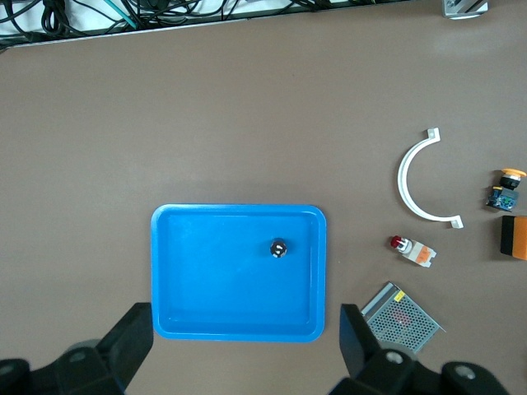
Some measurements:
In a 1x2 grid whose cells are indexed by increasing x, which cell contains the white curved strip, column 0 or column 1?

Column 1

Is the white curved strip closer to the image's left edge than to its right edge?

No

